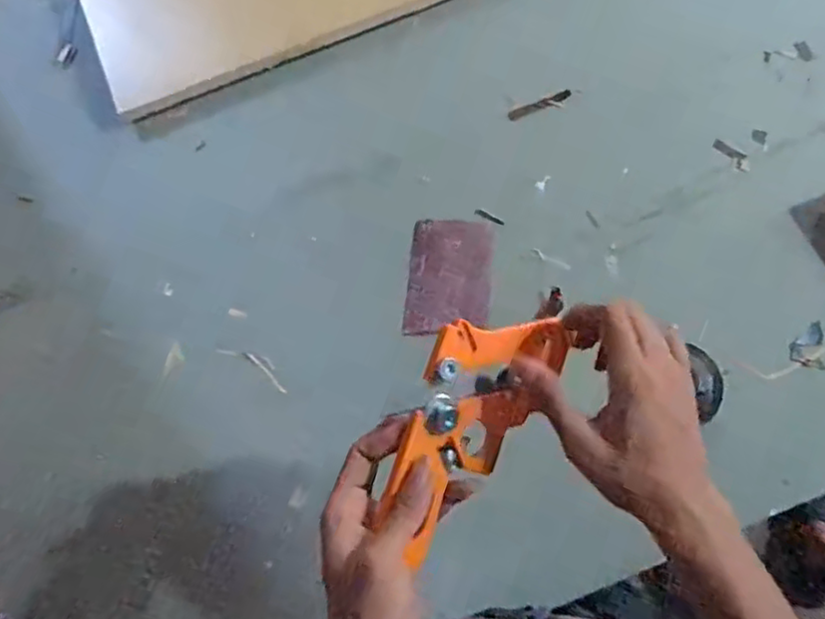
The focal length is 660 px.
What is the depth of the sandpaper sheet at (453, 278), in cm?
70.3
